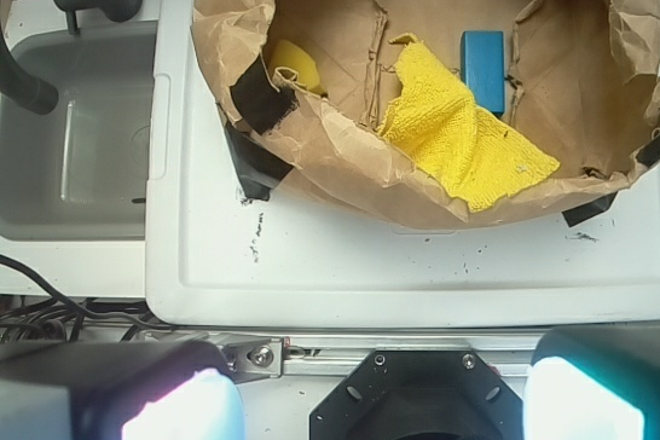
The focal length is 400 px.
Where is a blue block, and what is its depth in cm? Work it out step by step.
Location: (484, 69)
Edge pixels: (482, 30), (482, 105)
Span in the image = 105 - 30 = 75 px
True span: about 5.6 cm
Distance from the camera = focal length * true span / span in the image = 400 * 5.6 / 75 = 29.9 cm
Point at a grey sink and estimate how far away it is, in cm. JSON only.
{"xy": [73, 133], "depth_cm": 34.8}
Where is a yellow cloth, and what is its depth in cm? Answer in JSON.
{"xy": [458, 133], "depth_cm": 25.8}
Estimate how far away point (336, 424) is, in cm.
26.1
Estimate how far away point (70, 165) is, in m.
0.346
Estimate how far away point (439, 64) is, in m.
0.270
